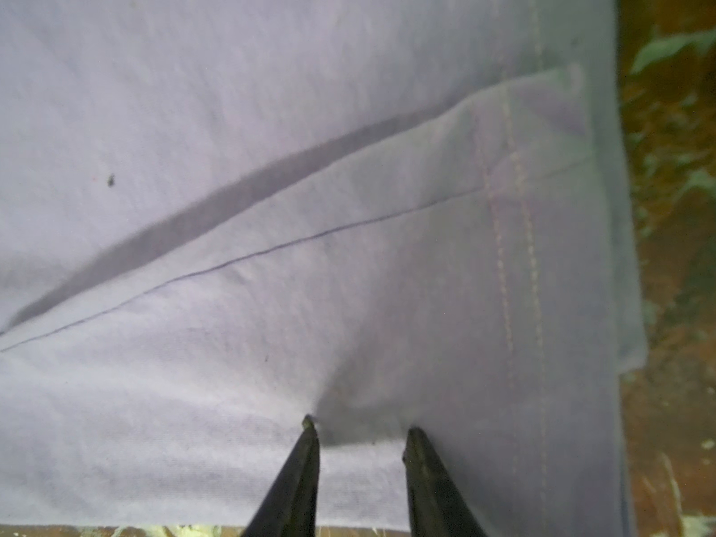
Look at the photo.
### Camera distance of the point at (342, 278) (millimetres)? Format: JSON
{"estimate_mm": 85}

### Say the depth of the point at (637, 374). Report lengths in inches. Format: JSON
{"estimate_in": 3.1}

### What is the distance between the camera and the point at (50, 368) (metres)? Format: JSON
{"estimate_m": 0.107}

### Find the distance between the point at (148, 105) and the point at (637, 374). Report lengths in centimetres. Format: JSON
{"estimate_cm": 14.5}

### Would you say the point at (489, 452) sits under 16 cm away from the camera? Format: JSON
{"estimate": true}

